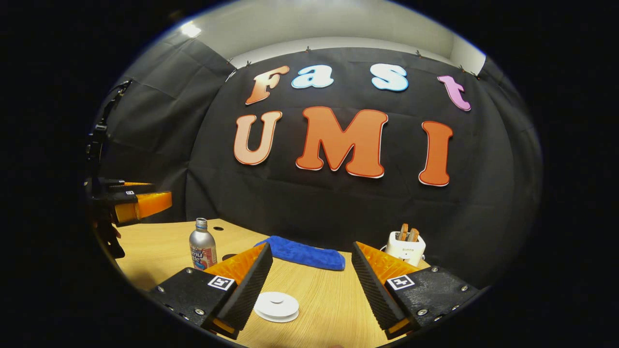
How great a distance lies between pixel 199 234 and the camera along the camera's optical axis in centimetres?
25.2

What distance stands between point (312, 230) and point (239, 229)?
41.1 cm

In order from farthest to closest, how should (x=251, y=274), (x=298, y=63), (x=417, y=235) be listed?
(x=298, y=63)
(x=417, y=235)
(x=251, y=274)

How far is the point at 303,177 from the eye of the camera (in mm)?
694

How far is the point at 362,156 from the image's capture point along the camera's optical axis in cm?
60.4

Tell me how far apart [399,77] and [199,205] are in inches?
60.35

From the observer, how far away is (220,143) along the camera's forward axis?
892 mm

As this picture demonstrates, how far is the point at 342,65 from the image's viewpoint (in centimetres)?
65.8

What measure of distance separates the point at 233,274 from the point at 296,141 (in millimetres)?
690

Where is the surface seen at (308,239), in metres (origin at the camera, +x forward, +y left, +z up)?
(0.678, 0.009, -0.329)

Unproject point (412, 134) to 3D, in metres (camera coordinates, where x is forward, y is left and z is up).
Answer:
(0.522, -0.422, 0.205)

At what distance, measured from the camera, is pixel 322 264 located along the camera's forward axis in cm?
48.3

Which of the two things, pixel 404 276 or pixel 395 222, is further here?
pixel 395 222

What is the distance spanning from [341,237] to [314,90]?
2.758ft

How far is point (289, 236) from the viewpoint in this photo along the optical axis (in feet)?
2.320

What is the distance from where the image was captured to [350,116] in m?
0.628

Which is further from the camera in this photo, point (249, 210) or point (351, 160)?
point (249, 210)

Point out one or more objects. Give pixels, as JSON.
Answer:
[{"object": "white round lid", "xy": [276, 306]}]
